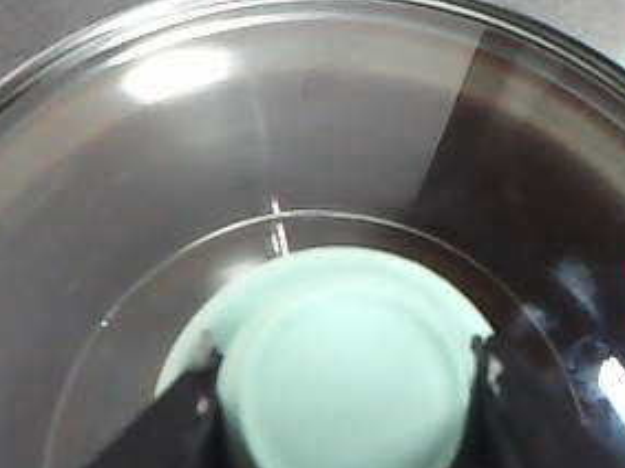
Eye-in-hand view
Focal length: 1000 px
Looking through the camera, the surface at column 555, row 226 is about 17.1 centimetres away.
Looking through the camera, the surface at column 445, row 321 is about 11.4 centimetres away.
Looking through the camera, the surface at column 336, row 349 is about 11.1 centimetres away.
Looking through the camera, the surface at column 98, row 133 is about 17.0 centimetres away.
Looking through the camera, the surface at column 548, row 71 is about 17.2 centimetres away.
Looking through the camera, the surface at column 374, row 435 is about 10.6 centimetres away.
